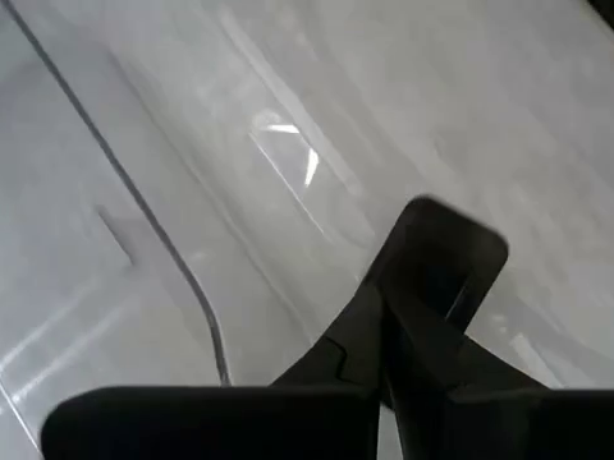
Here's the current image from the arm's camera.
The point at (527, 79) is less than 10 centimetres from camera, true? no
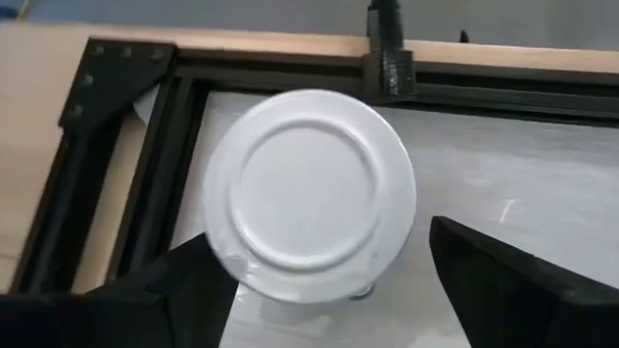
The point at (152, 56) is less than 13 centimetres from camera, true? no
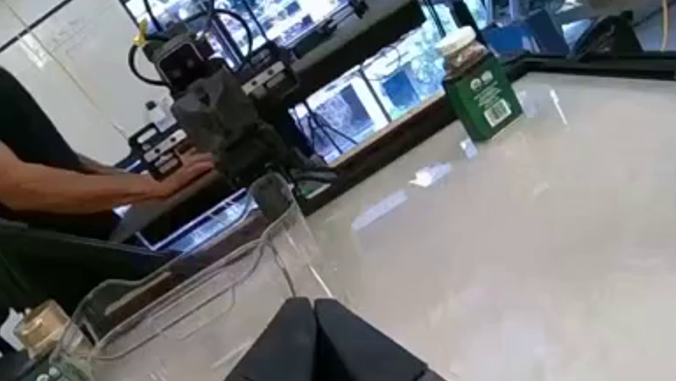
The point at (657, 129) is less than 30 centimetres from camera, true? no
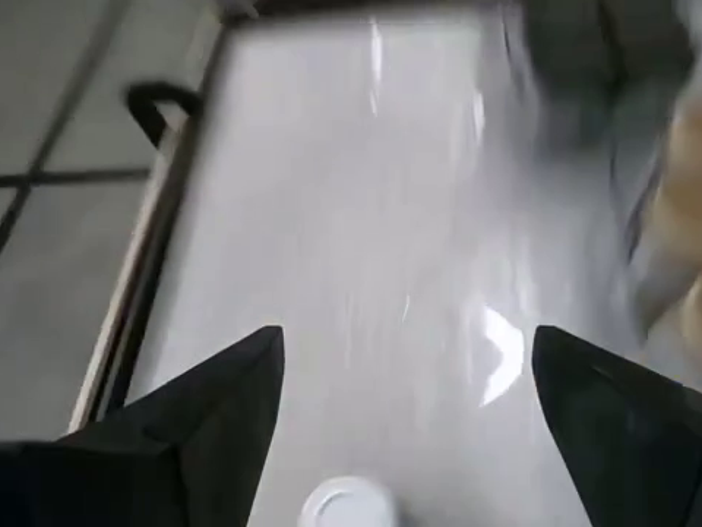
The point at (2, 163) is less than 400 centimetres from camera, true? yes
